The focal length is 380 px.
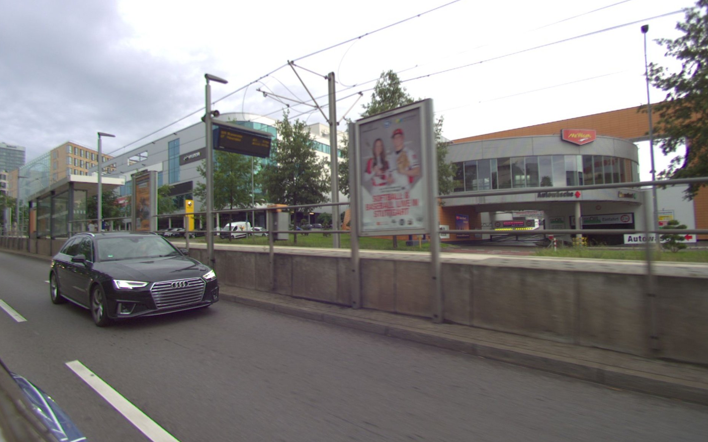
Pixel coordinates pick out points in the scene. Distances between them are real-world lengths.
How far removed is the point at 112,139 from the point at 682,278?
17.7 metres

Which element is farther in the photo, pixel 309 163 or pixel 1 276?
pixel 309 163

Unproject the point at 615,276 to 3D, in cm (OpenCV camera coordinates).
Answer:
(270, 56, 396)

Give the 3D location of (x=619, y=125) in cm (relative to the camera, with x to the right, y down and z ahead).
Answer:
(3533, -1242, 5111)

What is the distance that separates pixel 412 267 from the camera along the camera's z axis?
553 cm

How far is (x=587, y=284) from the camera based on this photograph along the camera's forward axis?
4089 mm

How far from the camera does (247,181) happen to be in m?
46.7

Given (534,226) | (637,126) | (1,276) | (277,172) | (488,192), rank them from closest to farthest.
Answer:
1. (534,226)
2. (488,192)
3. (1,276)
4. (277,172)
5. (637,126)

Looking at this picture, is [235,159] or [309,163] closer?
[309,163]

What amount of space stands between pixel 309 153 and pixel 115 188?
18.7 m

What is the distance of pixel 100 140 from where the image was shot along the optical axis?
14.8 m

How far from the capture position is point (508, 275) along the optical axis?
15.3ft

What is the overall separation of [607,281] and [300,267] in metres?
4.78

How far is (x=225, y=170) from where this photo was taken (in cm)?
4413

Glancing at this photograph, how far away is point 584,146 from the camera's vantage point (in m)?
40.7

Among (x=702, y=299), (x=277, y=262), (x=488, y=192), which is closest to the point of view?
(x=702, y=299)

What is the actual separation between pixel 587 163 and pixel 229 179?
4308cm

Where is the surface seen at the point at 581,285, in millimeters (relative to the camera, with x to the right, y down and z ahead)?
(2445, 678, 4130)

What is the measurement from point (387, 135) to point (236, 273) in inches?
188

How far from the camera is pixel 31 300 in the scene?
8.01m

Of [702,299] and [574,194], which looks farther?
[574,194]

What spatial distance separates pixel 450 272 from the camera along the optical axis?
5.13 metres

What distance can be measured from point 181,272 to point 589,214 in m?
57.9
